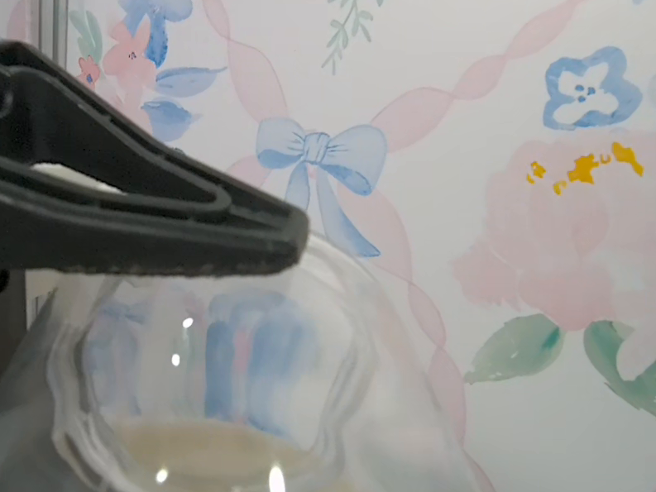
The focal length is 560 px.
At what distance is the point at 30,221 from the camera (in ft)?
0.239

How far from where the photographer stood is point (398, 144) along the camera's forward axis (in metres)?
0.549

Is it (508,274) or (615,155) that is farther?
(508,274)

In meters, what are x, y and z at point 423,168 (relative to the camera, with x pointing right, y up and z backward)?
(0.081, 0.066, -0.543)

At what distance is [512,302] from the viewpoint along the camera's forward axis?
52.8 centimetres

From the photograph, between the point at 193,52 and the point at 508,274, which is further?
the point at 193,52

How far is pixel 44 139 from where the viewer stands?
0.339ft

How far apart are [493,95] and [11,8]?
1.883ft

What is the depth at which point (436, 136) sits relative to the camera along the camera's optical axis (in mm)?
534

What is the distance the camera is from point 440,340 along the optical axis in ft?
1.839

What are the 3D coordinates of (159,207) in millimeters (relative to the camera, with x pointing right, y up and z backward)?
(-27, 6, -84)

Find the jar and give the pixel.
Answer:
(227,452)

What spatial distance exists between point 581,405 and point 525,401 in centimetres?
4.2

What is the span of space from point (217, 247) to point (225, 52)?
57.6 centimetres

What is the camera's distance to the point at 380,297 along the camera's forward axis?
0.563 m

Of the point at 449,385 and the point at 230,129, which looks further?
the point at 230,129

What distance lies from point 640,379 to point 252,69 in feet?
1.439

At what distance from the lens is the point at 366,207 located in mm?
572
